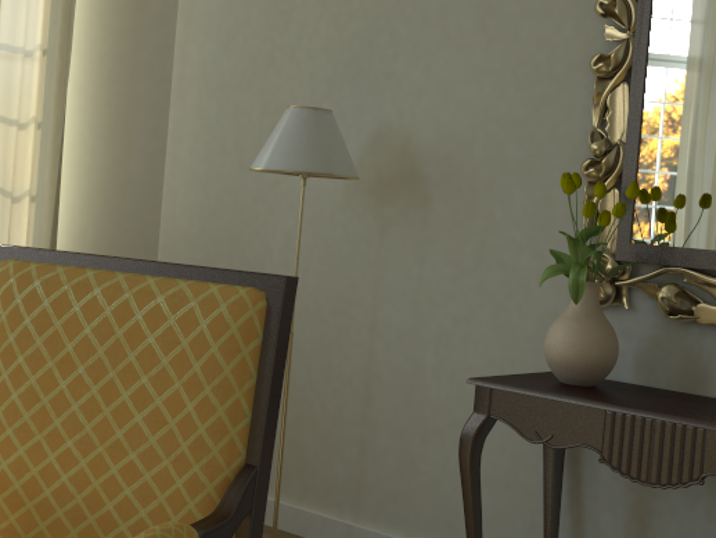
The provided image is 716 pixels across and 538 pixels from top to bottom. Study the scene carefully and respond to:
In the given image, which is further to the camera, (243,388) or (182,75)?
(182,75)

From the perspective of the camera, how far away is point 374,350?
4385mm

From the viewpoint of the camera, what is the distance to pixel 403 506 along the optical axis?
4.29 m

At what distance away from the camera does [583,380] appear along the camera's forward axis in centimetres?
347

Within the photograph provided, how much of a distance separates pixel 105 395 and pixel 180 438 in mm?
175

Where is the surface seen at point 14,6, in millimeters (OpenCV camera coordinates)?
(-1379, -1054, 4892)

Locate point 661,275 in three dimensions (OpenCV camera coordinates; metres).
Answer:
(0.89, 0.02, 3.63)

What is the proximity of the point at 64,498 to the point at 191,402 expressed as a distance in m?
0.31

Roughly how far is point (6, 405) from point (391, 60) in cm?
245

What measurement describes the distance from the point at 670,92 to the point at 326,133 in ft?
3.73

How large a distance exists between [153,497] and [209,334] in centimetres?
30

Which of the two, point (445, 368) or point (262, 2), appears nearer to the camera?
point (445, 368)

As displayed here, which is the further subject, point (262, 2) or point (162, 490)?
point (262, 2)

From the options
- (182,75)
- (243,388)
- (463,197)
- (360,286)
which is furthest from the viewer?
(182,75)

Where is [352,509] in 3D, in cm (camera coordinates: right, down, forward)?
(-2, 86, 444)

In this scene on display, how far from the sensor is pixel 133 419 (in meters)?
2.15

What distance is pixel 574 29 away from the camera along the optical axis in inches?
153

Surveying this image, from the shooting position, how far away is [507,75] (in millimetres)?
4041

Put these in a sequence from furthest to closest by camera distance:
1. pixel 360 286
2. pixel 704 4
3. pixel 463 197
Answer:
1. pixel 360 286
2. pixel 463 197
3. pixel 704 4

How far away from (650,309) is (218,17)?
2232mm

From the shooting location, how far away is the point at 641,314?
12.2 ft

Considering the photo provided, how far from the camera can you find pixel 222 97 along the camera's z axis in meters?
4.93

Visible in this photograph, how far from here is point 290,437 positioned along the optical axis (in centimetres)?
464
